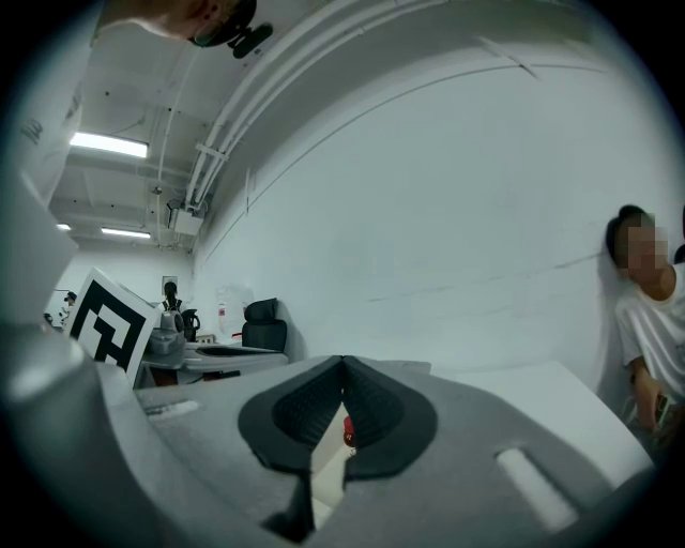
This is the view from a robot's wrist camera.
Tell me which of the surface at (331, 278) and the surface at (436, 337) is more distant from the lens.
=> The surface at (331, 278)
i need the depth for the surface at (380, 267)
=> 67.4 cm
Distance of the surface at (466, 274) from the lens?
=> 48.8 cm
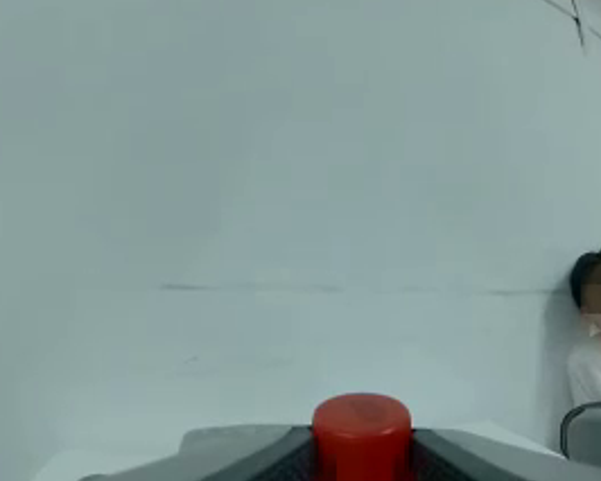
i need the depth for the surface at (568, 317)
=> 78.7 cm
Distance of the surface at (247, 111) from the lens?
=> 67.6 cm
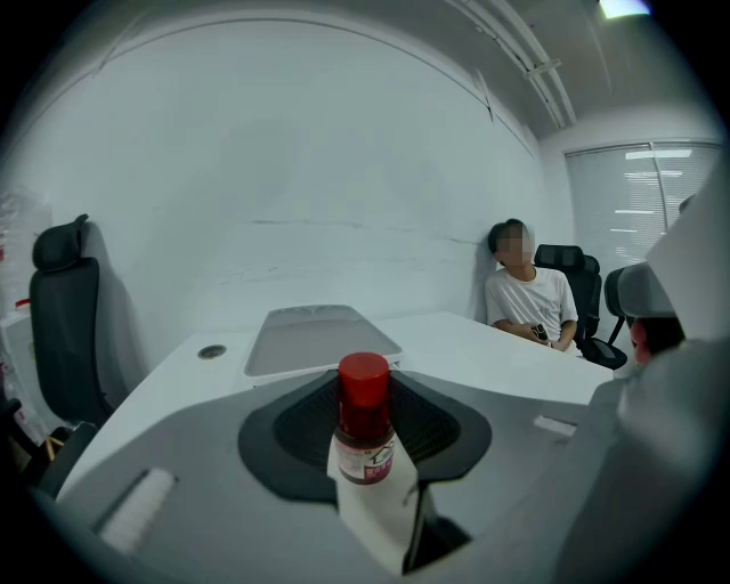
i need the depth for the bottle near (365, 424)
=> 9.0 cm
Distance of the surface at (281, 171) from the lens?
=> 40.7 cm
